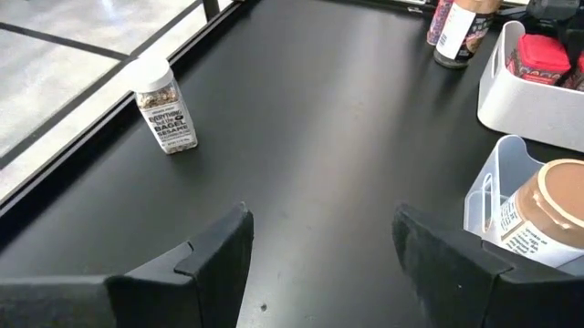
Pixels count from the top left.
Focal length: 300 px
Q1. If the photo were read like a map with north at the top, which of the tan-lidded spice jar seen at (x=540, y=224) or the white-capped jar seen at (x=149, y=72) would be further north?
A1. the white-capped jar

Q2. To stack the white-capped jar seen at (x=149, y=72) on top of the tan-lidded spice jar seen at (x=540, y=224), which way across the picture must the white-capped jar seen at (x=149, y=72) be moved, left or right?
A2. right

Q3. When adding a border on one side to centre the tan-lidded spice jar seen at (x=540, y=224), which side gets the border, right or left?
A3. right

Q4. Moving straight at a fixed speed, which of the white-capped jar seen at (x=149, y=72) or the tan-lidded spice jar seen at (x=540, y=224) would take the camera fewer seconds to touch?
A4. the tan-lidded spice jar

